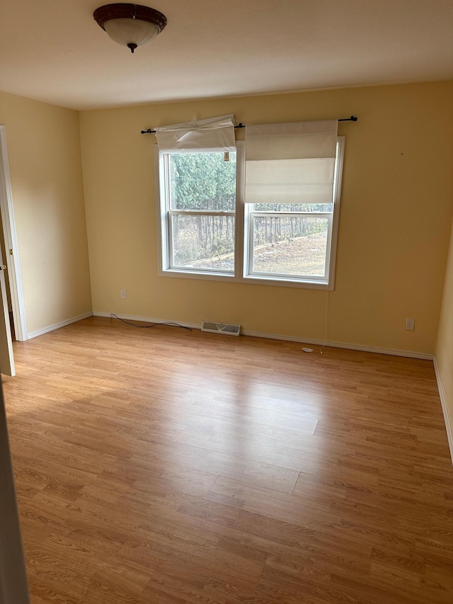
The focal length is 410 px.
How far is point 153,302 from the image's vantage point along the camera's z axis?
16.4 ft

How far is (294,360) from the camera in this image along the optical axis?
3.93 m

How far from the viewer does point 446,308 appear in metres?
3.42

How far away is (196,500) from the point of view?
2088mm

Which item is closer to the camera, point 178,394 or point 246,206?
point 178,394

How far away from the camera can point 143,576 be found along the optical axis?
1676 millimetres

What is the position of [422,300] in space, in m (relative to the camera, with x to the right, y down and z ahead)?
(1.83, -0.01, 3.86)

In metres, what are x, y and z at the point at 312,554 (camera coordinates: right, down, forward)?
(0.37, 1.09, 1.78)

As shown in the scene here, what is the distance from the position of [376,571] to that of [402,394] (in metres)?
1.77

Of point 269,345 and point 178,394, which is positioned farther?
point 269,345

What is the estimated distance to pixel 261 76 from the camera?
3.37 m

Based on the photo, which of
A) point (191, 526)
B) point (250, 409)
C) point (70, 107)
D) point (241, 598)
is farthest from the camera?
point (70, 107)

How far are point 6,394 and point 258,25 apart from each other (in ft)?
10.2

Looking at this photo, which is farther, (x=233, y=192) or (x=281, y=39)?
(x=233, y=192)

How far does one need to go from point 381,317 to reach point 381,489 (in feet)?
7.07

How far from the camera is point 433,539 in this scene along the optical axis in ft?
6.08

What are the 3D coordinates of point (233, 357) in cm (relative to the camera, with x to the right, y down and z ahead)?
(7, 54, 400)

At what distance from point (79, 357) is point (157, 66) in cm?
263

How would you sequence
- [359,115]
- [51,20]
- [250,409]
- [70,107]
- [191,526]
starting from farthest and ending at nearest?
[70,107] → [359,115] → [250,409] → [51,20] → [191,526]

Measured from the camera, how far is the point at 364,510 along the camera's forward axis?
6.67 feet

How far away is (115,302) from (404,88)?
12.6 ft

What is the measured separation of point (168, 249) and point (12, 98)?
6.92 feet

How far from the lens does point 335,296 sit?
4164 mm
